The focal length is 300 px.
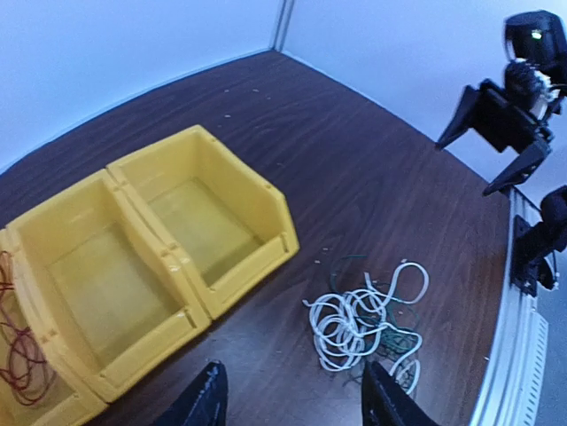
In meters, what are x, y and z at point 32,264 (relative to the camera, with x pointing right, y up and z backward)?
(-0.221, -0.037, -0.186)

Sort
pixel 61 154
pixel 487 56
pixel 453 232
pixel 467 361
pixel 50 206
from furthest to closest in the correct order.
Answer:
pixel 487 56 > pixel 453 232 > pixel 61 154 > pixel 467 361 > pixel 50 206

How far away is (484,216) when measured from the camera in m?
0.494

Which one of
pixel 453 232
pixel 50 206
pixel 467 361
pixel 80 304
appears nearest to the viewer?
pixel 50 206

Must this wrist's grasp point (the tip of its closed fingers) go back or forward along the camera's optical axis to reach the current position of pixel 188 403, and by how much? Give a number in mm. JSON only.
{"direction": "back", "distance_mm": 29}

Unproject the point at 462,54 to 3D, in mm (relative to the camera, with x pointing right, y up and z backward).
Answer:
(370, 359, -502)

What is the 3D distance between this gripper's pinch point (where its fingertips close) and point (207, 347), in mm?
198

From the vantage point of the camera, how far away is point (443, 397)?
0.275m

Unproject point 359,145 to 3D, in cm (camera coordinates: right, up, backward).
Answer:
(12.1, 13.5, -51.3)

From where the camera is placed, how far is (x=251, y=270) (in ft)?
0.913

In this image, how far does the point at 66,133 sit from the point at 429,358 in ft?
2.012

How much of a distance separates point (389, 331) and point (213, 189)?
27.2 cm

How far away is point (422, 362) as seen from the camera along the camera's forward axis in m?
0.298

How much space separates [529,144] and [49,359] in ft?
1.521

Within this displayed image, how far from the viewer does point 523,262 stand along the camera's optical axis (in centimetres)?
43.3

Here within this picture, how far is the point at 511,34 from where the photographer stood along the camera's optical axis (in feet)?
0.727

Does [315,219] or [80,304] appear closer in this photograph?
[80,304]

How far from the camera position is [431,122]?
2.113ft

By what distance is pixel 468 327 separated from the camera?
34.0cm

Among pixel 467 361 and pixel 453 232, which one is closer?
pixel 467 361

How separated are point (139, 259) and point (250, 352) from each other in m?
0.153

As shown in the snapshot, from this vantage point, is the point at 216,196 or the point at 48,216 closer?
the point at 48,216

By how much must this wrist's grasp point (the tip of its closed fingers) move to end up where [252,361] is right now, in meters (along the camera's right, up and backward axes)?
(-0.039, -0.081, -0.170)

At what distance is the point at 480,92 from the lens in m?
0.261

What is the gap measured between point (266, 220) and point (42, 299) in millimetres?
229

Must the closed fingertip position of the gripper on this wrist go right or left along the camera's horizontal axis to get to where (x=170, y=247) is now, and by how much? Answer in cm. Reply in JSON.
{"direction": "left", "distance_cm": 9.9}

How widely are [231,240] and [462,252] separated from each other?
0.350 meters
